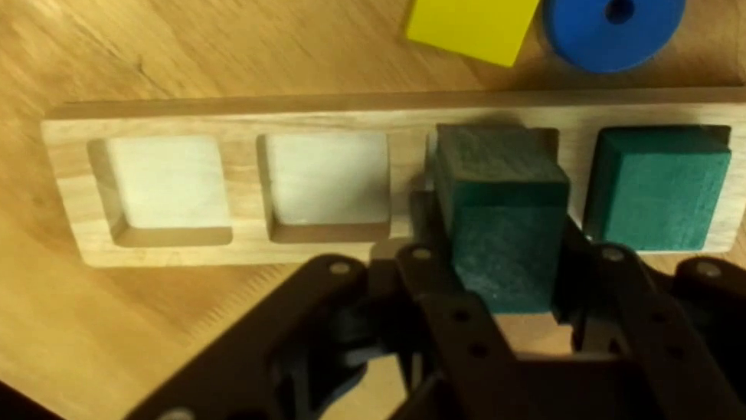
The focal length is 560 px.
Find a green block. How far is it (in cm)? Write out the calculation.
Location: (659, 163)
Endpoints: (646, 250), (668, 126)
Span in the image = sqrt((668 - 646)^2 + (250 - 126)^2) = 126 px
True span: about 3.7 cm
Distance from the camera = focal length * true span / span in the image = 560 * 3.7 / 126 = 16.4 cm
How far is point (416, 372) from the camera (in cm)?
10.8
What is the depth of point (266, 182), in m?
0.18
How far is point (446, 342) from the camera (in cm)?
9.0
